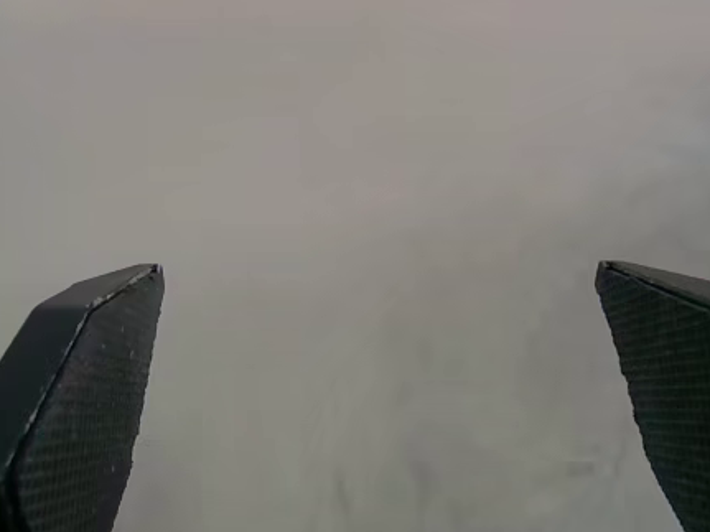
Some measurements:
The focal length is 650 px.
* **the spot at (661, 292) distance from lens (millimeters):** 89
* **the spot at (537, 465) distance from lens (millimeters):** 170
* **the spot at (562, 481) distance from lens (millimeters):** 166
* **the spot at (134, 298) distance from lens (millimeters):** 87
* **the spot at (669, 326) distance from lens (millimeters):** 88
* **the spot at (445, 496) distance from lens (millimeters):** 167
